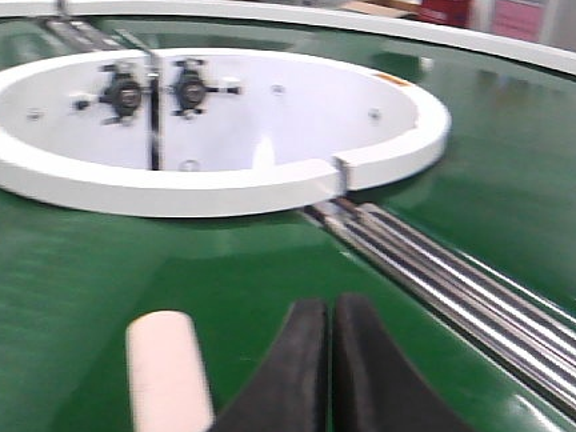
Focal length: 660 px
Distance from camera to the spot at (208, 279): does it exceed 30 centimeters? Yes.
